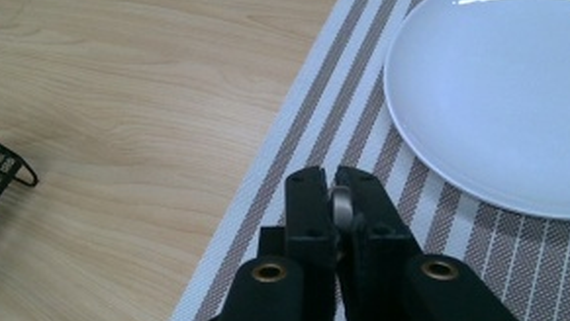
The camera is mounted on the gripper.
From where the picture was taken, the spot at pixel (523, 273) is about 22.9 centimetres away.
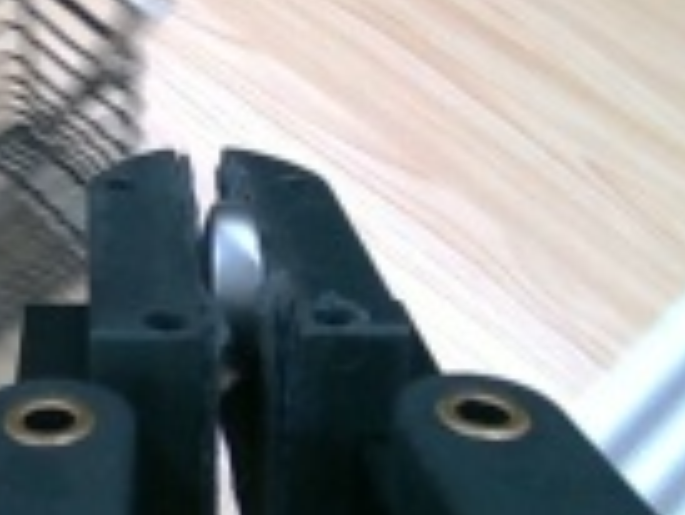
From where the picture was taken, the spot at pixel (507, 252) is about 48.6 centimetres away.
